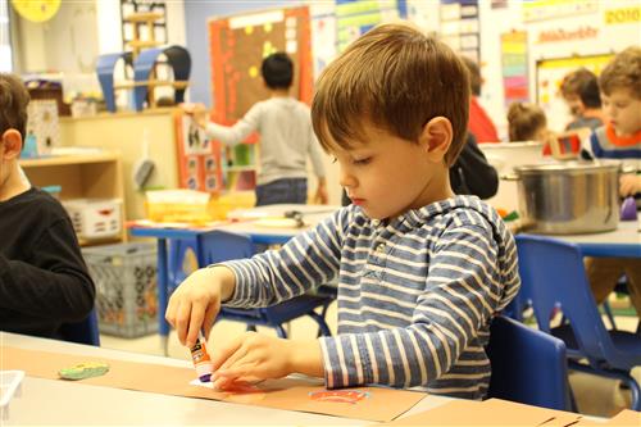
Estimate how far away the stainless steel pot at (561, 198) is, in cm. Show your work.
Edge pixels: (517, 198), (619, 198)
Real size ≈ 24.4 cm
Size in the image = 619 - 517 = 102 px
Focal length ≈ 820 px
Depth = focal length * real size / size in the image = 820 * 24.4 / 102 = 196.2 cm
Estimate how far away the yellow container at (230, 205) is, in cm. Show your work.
Edge pixels: (208, 209), (255, 199)
Real size ≈ 17.9 cm
Size in the image = sqrt((255 - 208)^2 + (209 - 199)^2) = 48 px
Depth = focal length * real size / size in the image = 820 * 17.9 / 48 = 305.8 cm
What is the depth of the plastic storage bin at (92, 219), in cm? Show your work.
Edge pixels: (62, 204), (122, 204)
Real size ≈ 28.0 cm
Size in the image = 122 - 62 = 60 px
Depth = focal length * real size / size in the image = 820 * 28.0 / 60 = 382.7 cm
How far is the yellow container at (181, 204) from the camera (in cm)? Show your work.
Edge pixels: (145, 206), (208, 206)
Real size ≈ 22.6 cm
Size in the image = 208 - 145 = 63 px
Depth = focal length * real size / size in the image = 820 * 22.6 / 63 = 294.2 cm
